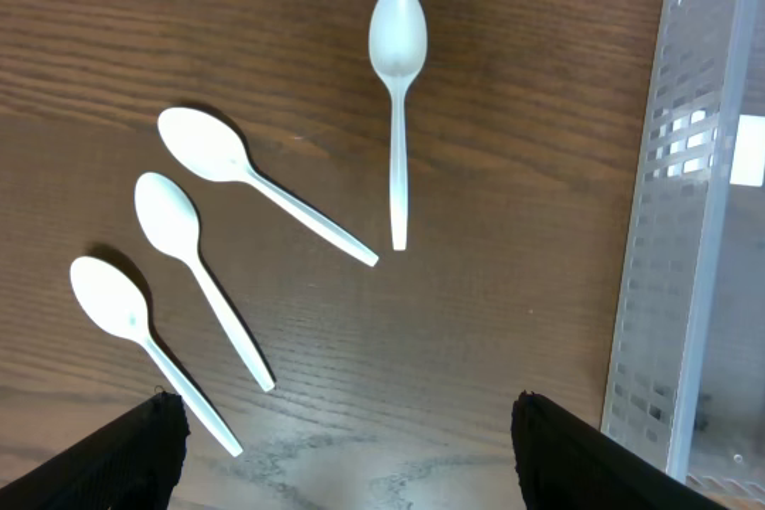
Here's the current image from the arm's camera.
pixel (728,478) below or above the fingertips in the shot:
below
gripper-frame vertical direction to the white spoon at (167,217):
down
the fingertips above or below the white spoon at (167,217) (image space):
below
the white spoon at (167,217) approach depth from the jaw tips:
22 cm
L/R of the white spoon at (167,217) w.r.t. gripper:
left
